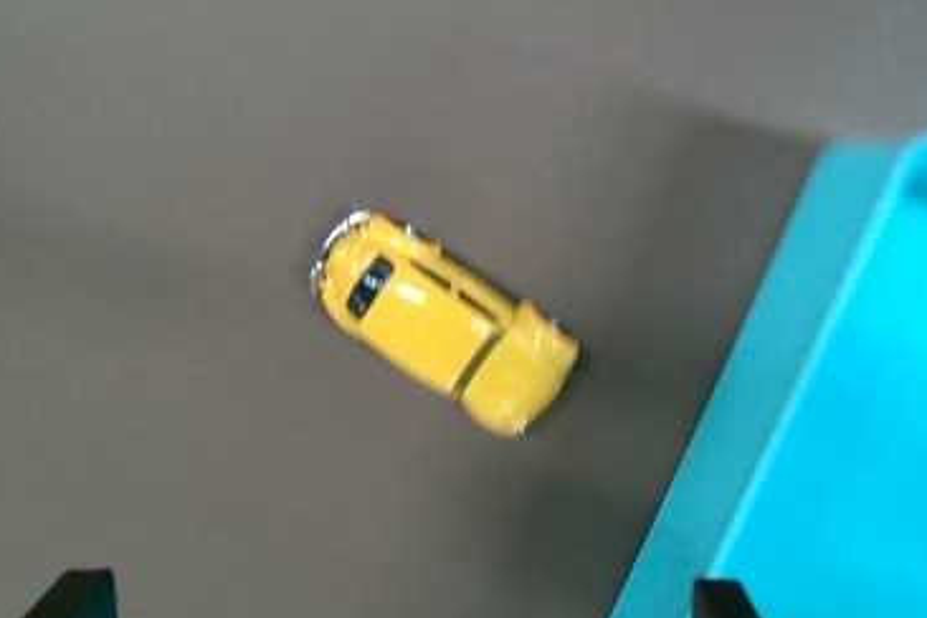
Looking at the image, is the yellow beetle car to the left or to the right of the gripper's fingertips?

left

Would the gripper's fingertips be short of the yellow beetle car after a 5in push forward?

yep

